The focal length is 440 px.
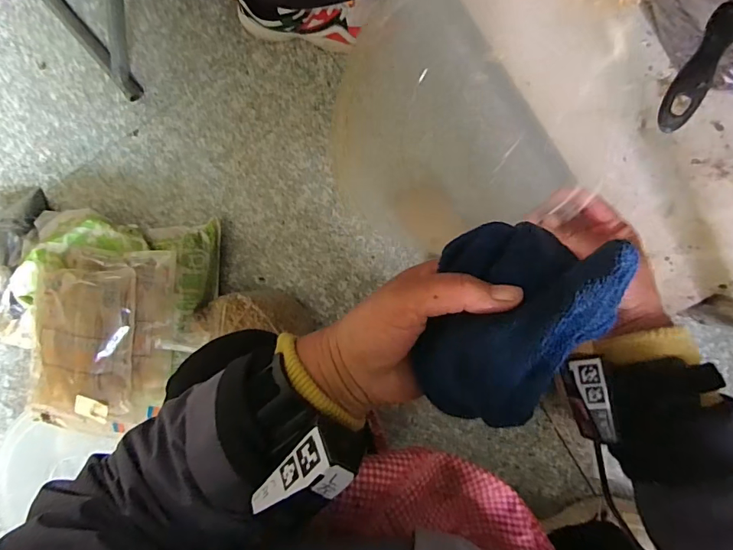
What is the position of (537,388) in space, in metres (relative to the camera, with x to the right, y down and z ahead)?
(0.081, 0.053, 0.218)

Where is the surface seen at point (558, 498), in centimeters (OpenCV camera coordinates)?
(29.0, 33.6, 71.3)

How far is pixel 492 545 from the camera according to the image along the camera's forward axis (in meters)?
0.483

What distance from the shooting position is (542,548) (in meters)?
0.458

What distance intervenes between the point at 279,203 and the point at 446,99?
0.308 m

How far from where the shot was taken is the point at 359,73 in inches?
25.70

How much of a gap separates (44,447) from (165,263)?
14.20 inches

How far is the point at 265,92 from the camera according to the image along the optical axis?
2.238ft

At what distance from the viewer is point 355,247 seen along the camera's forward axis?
2.298ft

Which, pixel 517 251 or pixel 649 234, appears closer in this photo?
pixel 517 251

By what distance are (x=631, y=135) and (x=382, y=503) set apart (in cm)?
49.6

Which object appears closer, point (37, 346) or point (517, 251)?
point (517, 251)

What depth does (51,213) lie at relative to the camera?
741 millimetres

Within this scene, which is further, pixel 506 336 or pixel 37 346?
pixel 37 346

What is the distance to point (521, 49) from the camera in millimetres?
542

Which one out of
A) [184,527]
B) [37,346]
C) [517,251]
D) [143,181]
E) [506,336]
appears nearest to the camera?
[506,336]

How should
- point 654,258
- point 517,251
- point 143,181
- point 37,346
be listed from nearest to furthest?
point 517,251 < point 654,258 < point 37,346 < point 143,181

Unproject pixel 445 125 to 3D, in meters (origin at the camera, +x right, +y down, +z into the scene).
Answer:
(0.120, -0.231, 0.656)

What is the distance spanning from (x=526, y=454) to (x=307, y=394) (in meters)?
0.562

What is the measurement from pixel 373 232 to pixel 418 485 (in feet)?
1.235

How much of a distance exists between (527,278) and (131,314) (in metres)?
0.556

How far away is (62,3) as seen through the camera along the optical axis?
685 mm

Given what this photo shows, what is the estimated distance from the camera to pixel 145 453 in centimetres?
28.4
